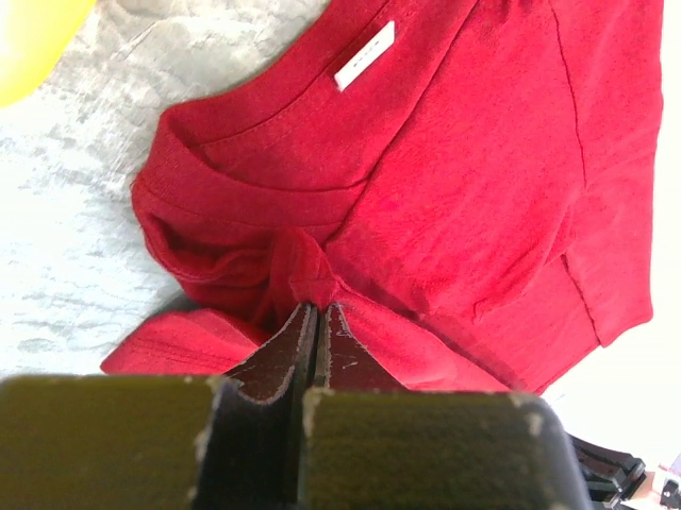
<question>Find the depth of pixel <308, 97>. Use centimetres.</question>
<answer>About 15.5 centimetres.</answer>
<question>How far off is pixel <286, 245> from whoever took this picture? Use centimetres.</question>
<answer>About 18.5 centimetres.</answer>
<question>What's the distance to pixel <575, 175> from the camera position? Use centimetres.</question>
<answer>About 27.1 centimetres.</answer>
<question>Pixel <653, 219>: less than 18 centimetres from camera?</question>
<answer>No.</answer>
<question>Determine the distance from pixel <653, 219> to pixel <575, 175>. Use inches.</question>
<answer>About 8.1 inches.</answer>
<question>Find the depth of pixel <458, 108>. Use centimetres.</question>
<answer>About 19.2 centimetres.</answer>
